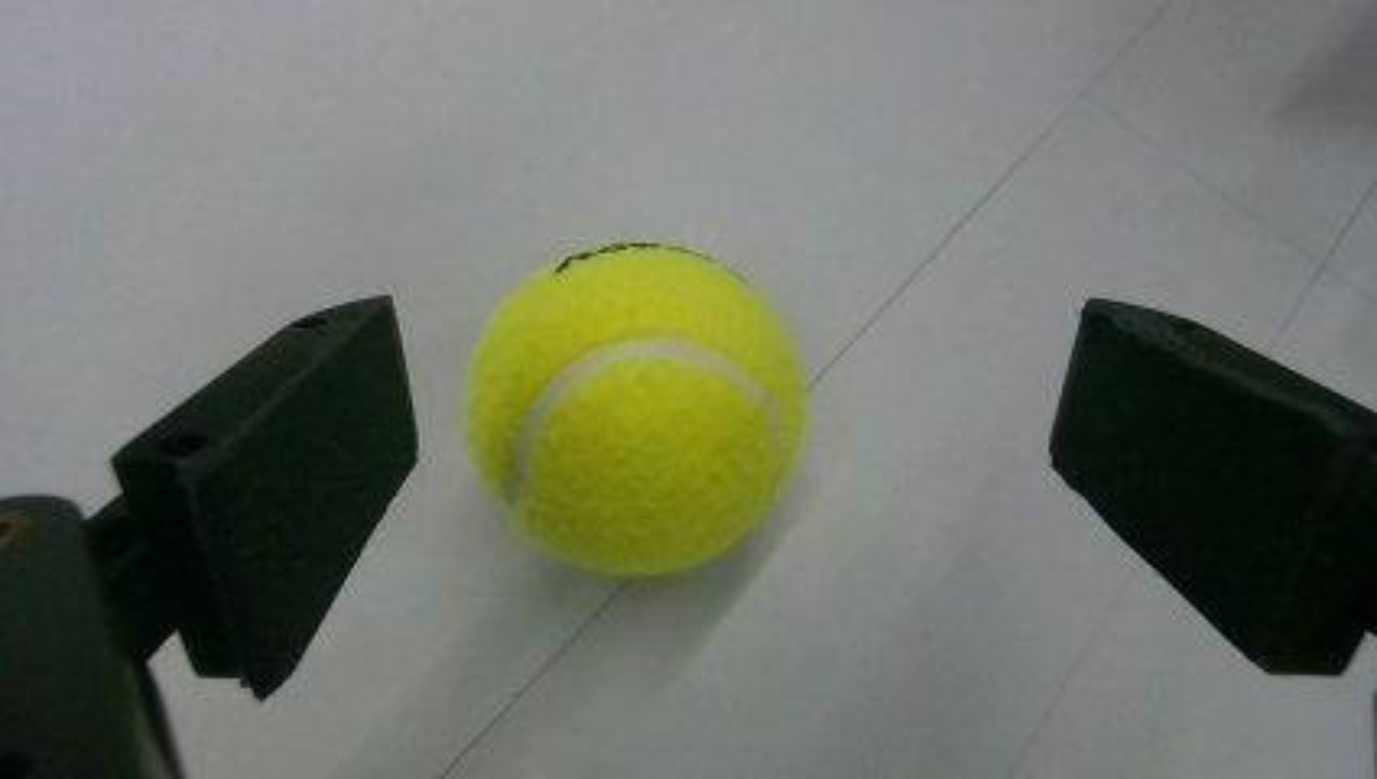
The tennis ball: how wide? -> 6.2 cm
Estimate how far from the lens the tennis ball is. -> 11.2 cm
